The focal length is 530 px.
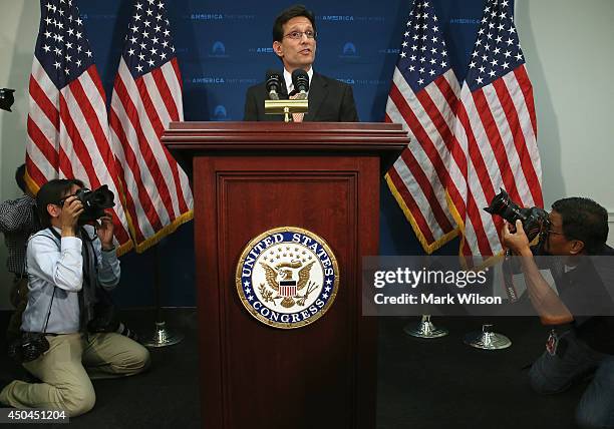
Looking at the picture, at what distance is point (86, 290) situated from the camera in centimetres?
240

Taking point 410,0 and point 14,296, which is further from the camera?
point 410,0

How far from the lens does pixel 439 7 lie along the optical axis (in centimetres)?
351

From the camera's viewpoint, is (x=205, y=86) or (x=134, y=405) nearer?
(x=134, y=405)

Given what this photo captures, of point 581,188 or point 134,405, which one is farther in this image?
point 581,188

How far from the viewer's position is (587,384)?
8.29ft

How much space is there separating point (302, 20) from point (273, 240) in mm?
1264

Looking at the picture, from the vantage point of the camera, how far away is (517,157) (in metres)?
3.15

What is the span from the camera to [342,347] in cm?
129

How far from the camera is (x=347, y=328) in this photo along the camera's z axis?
1.28 meters

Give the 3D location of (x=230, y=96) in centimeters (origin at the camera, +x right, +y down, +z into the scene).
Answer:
(-52, -79, 353)

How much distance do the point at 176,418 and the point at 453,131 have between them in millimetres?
2288

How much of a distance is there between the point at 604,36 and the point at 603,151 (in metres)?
0.78

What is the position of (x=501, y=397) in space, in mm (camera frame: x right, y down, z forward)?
(893, 842, 2414)

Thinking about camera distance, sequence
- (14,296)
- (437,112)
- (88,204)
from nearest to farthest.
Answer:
1. (88,204)
2. (14,296)
3. (437,112)

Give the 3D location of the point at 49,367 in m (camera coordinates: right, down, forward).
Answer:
(-1.13, 0.67, 2.31)

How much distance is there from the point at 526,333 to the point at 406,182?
1.21m

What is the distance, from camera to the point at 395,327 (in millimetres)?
3418

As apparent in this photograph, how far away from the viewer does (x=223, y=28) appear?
348cm

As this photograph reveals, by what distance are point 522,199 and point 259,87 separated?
181 cm

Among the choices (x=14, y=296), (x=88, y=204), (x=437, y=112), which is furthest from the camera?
(x=437, y=112)

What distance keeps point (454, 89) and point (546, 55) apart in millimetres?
780

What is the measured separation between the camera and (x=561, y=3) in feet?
11.7
